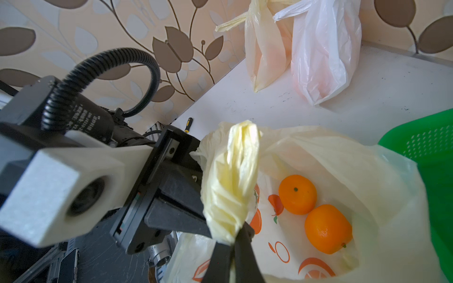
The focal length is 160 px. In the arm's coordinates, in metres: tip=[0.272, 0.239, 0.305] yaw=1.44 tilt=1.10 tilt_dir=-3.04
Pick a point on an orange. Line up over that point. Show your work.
Orange: pixel (328, 226)
Where the gripper would land: (231, 229)
Offset right in the image ≈ 0.070 m
Offset up in the image ≈ 0.023 m
Image right, in the arm's axes = (cos(yaw), sin(yaw)) = (cos(1.44), sin(1.44)) = (0.130, 0.991)
Image up, in the arm's axes = (-sin(yaw), cos(yaw)) = (-0.991, 0.130)
Move = offset right × image right + offset up × image up = 0.070 × (0.130, 0.991) + 0.023 × (-0.991, 0.130) = (-0.014, 0.072) m
New position = tip + move = (0.272, 0.239) + (-0.014, 0.072) = (0.258, 0.311) m
Distance to move = √((-0.014)² + 0.072²) = 0.073 m
Lined up before the move (within 0.02 m)? 0.073 ≥ 0.02, so no
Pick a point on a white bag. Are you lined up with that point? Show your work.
White bag: pixel (328, 27)
Where the gripper would land: (231, 229)
Offset right in the image ≈ 0.165 m
Offset up in the image ≈ 0.360 m
Image right, in the arm's axes = (cos(yaw), sin(yaw)) = (cos(1.44), sin(1.44)) = (0.130, 0.991)
Image up, in the arm's axes = (-sin(yaw), cos(yaw)) = (-0.991, 0.130)
Move = offset right × image right + offset up × image up = 0.165 × (0.130, 0.991) + 0.360 × (-0.991, 0.130) = (-0.335, 0.210) m
New position = tip + move = (0.272, 0.239) + (-0.335, 0.210) = (-0.063, 0.449) m
Distance to move = √((-0.335)² + 0.210²) = 0.395 m
Lined up (within 0.02 m)? 0.395 ≥ 0.02, so no
